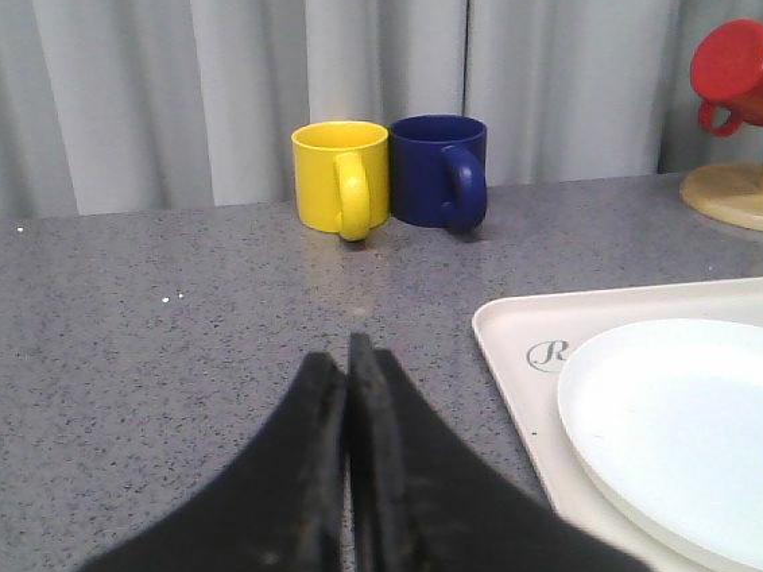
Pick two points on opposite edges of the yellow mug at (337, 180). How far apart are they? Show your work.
True span ≈ 8.6 cm
Edge pixels: (295, 181), (388, 179)
Span in the image = √((388 - 295)² + (181 - 179)²) = 93 px
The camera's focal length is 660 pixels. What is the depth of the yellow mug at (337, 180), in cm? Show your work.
Distance from the camera = focal length × true span / span in the image = 660 × 8.6 / 93 = 61.0 cm
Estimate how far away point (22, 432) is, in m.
0.383
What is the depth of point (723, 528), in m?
0.298
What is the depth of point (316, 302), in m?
0.496
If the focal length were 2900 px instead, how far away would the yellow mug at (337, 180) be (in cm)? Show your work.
Distance from the camera = focal length × true span / span in the image = 2900 × 8.6 / 93 = 268.2 cm
